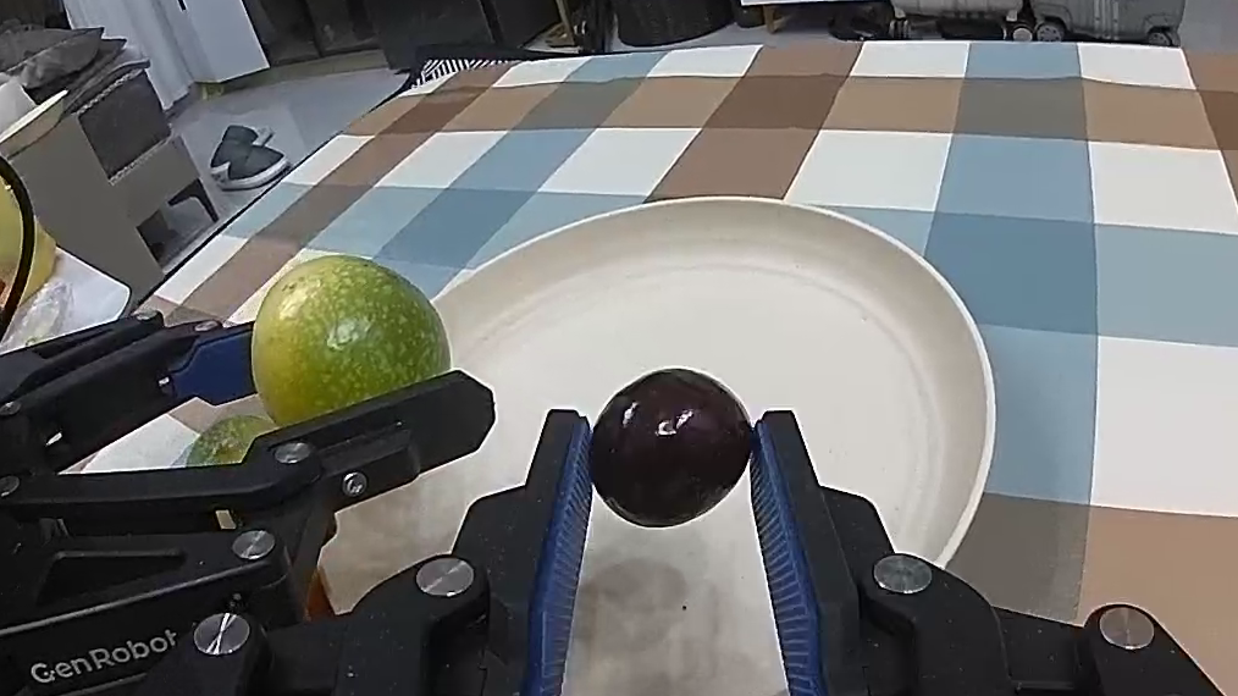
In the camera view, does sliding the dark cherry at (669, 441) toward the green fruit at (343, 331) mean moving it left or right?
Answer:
left
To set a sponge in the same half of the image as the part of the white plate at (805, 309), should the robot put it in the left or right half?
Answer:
right
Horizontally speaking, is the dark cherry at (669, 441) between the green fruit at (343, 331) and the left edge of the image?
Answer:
no
